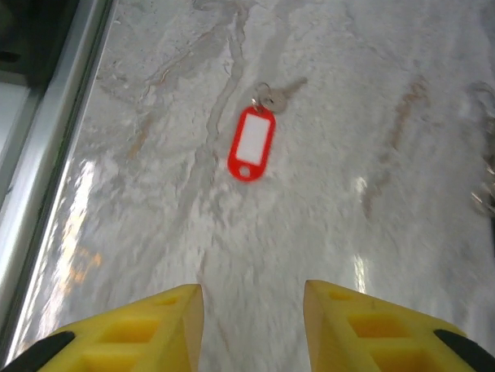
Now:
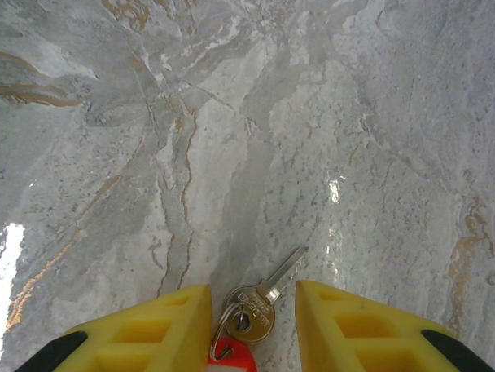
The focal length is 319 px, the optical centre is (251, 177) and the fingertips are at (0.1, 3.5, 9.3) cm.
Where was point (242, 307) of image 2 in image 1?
[269, 96]
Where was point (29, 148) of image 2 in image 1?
[167, 15]
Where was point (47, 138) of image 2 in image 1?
[175, 12]
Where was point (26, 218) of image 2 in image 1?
[166, 43]
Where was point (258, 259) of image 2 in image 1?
[278, 79]
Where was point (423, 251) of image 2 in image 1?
[379, 95]
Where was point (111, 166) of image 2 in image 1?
[205, 28]
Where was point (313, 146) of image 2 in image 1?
[313, 33]
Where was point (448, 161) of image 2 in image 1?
[402, 53]
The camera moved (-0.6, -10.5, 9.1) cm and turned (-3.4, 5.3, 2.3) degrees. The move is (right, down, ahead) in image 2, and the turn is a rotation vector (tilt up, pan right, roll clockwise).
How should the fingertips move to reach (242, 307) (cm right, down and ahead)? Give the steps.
Match in image 1: (269, 96)
Lens distortion: small
With the camera's turn undone = (269, 96) rotated by (3.4, -5.3, -2.3) degrees = (236, 75)
Parallax in y = 75 − 307 = -232 px
Pixels from centre = 75 − 177 = -102 px
Depth = (focal length × move down − pixels from centre × move ahead) / parallax = (319 × (-10.5) − (-102) × 9.1) / (-232) = (-3349.5 − (-928.2)) / (-232) = -2421.3 / (-232) = 10.4 cm
Right of the camera = (x − centre x) × depth / focal length = (242 − 251) × 10.4 / 319 = -0.3 cm
Down from the camera = (y − centre y) × depth / focal length = (307 − 177) × 10.4 / 319 = 4.2 cm
Offset = (right, down, depth) − fingertips = (-0.3, 4.2, 10.4) − (0.1, 3.5, 9.3) = (-0.4, 0.7, 1.1) cm
If I closed now, would that point be between the fingertips? maybe
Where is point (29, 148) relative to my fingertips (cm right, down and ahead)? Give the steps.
Match in image 1: (167, 15)
Lens distortion: small
With the camera's turn undone = (167, 15) rotated by (3.4, -5.3, -2.3) degrees = (124, -11)
Parallax in y = -11 − 148 = -159 px
Pixels from centre = -11 − 177 = -188 px
Depth = (focal length × move down − pixels from centre × move ahead) / parallax = (319 × (-10.5) − (-188) × 9.1) / (-159) = (-3349.5 − (-1710.8)) / (-159) = -1638.7 / (-159) = 10.3 cm
Right of the camera = (x − centre x) × depth / focal length = (29 − 251) × 10.3 / 319 = -7.2 cm
Down from the camera = (y − centre y) × depth / focal length = (148 − 177) × 10.3 / 319 = -0.9 cm
Offset = (right, down, depth) − fingertips = (-7.2, -0.9, 10.3) − (0.1, 3.5, 9.3) = (-7.3, -4.4, 1.0) cm
If I closed now, would that point be between the fingertips? no
